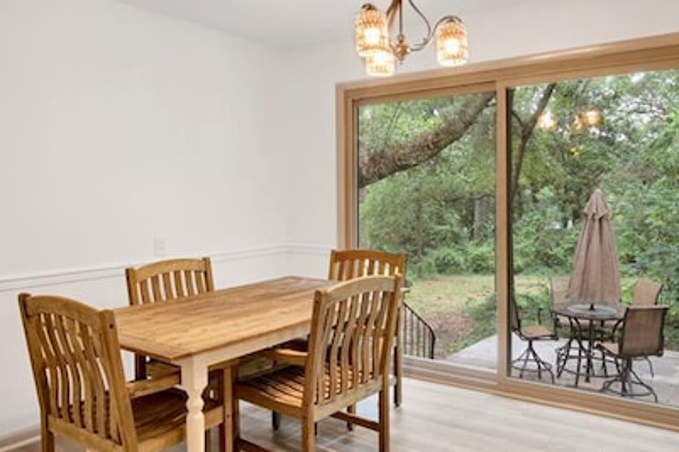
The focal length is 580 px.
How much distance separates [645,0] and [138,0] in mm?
2799

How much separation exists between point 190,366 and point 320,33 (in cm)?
274

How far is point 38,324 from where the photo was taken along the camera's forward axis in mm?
2025

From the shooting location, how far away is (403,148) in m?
4.11

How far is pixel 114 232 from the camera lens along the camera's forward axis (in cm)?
333

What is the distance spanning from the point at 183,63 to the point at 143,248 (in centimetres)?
124

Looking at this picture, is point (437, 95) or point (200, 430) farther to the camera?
point (437, 95)

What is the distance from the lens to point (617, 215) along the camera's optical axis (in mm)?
3315

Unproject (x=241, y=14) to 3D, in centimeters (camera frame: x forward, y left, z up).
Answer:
(357, 62, 134)

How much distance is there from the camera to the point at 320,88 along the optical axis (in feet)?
14.2

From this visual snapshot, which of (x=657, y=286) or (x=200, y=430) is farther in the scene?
(x=657, y=286)

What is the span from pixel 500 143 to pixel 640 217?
2.93 ft

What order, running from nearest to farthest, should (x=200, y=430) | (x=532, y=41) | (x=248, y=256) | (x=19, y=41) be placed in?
(x=200, y=430) → (x=19, y=41) → (x=532, y=41) → (x=248, y=256)

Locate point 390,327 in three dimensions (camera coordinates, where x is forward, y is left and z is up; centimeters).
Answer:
(267, -23, -46)

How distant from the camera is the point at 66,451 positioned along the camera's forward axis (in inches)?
112

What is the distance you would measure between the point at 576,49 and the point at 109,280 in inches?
117

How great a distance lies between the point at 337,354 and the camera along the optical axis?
247 cm

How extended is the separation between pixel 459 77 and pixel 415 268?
1.33 meters

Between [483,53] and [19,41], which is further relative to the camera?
[483,53]

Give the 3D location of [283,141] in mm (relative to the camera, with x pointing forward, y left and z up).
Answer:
(4520, 444, 671)

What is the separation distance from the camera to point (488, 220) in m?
3.75

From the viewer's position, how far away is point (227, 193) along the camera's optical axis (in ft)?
13.4

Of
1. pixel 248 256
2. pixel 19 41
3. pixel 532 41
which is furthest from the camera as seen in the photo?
pixel 248 256
